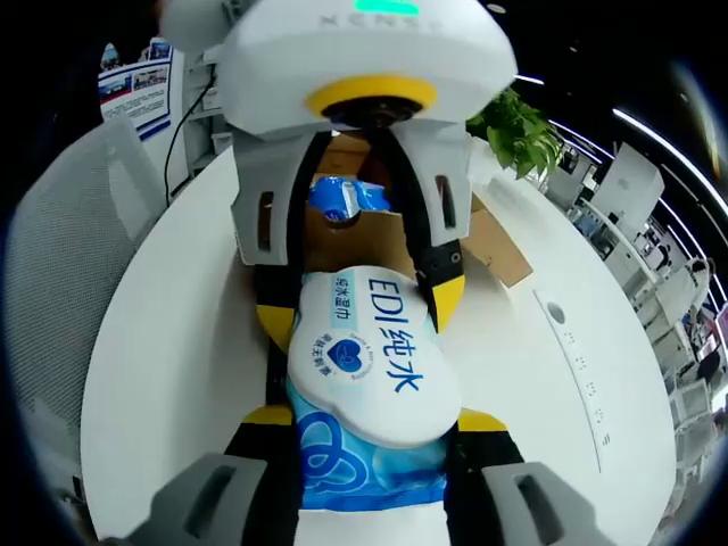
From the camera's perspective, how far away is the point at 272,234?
0.314ft

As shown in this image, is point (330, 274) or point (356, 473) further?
point (330, 274)

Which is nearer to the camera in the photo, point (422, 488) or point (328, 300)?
point (422, 488)

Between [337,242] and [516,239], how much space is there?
1.262 feet

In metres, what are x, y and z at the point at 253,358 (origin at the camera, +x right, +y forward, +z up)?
(-0.094, 0.164, -0.050)

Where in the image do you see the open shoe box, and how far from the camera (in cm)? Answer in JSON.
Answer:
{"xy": [495, 245], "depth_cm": 19.5}

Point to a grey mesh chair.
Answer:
(57, 262)

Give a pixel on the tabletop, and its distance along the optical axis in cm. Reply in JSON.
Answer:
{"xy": [171, 341], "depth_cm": 14.9}

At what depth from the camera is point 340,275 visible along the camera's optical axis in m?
0.131

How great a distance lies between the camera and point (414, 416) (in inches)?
3.10

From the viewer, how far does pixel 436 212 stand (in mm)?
101

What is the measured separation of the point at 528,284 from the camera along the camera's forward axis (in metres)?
0.310

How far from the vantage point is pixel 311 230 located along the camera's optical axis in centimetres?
16.3

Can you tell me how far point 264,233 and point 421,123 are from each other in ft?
0.267

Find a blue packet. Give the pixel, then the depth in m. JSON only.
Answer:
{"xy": [341, 196], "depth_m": 0.222}

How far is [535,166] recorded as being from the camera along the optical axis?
42.3cm

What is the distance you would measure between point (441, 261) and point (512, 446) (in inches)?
3.55

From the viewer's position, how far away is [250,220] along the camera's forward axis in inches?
3.55

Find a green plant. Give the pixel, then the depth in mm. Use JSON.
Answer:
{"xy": [526, 131], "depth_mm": 361}

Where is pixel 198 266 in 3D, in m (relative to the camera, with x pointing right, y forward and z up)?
(-0.189, 0.205, 0.030)

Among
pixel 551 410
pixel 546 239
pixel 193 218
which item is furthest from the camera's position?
pixel 546 239

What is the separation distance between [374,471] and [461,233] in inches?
4.34
